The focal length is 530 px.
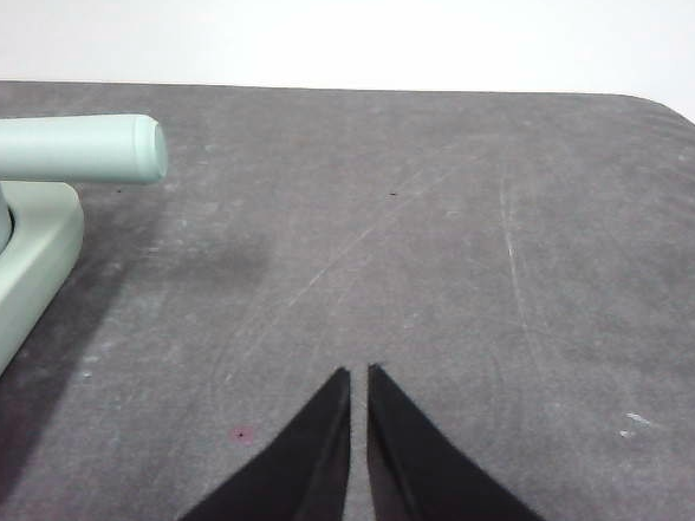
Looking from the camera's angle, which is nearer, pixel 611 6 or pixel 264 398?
pixel 264 398

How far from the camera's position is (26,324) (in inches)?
10.32

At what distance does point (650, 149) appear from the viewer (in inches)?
21.51

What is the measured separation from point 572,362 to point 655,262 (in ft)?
0.448

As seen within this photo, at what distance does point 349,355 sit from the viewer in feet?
0.958

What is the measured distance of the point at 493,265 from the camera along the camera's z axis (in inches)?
14.47

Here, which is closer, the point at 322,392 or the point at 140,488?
the point at 322,392

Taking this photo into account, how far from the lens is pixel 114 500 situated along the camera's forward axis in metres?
0.220

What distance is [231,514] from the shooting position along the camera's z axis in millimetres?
69

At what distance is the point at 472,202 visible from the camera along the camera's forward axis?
0.440 m

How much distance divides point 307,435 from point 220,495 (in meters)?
0.019

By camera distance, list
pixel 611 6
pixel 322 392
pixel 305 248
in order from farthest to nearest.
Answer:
pixel 611 6 > pixel 305 248 > pixel 322 392

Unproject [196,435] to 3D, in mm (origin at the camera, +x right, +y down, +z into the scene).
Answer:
(-69, 80, 247)

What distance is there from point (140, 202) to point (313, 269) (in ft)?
0.534

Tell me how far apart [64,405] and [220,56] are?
0.512 meters

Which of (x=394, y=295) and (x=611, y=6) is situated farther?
(x=611, y=6)

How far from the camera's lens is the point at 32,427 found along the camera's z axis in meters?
0.247

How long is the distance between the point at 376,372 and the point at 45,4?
694 millimetres

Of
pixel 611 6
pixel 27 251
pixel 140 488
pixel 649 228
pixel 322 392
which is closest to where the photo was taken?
pixel 322 392

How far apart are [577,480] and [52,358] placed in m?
0.263

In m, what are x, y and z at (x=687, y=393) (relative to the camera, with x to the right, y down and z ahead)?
(0.177, 0.070, 0.276)

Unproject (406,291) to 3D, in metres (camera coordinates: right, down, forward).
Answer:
(0.038, 0.020, 0.340)

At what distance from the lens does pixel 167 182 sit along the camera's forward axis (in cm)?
45.0
